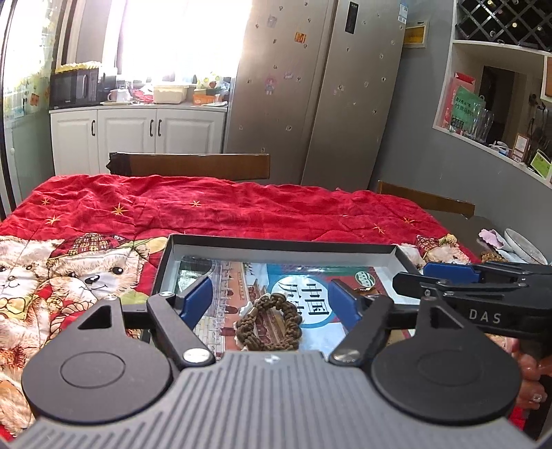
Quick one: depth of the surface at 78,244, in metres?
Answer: 0.278 m
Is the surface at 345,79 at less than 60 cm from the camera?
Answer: No
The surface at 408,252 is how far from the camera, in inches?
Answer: 15.9 in
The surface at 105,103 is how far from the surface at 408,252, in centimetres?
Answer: 182.9 cm
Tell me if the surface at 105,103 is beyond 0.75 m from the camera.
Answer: Yes
